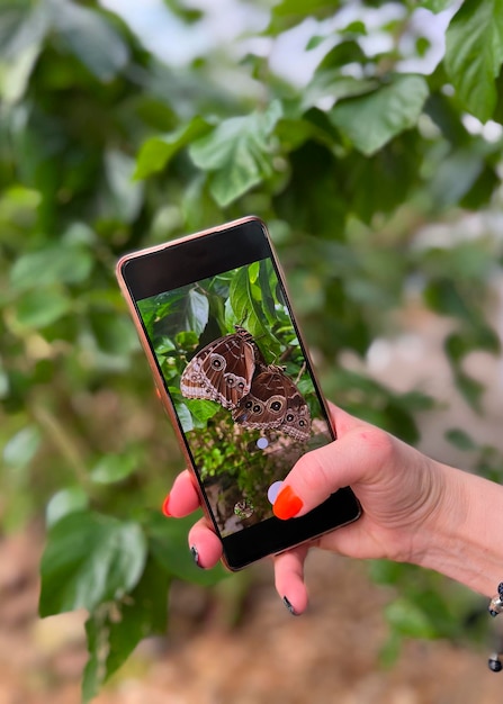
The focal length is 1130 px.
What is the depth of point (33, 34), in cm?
65.0
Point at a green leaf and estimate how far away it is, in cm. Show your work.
Location: (89, 561)
Edge pixels: (39, 599), (138, 526)
Size in the image = sqrt((138 - 39)^2 + (599 - 526)^2) = 123 px
Physical size ≈ 6.3 cm
Distance from the camera = focal length * physical size / size in the image = 1130 * 6.3 / 123 = 57.9 cm
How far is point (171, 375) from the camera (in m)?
0.54
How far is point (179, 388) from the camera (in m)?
0.54
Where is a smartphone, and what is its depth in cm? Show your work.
Location: (232, 379)
Edge pixels: (191, 237), (283, 548)
Size in the image = sqrt((283 - 191)^2 + (548 - 237)^2) = 324 px
Physical size ≈ 15.9 cm
Distance from the camera = focal length * physical size / size in the image = 1130 * 15.9 / 324 = 55.5 cm
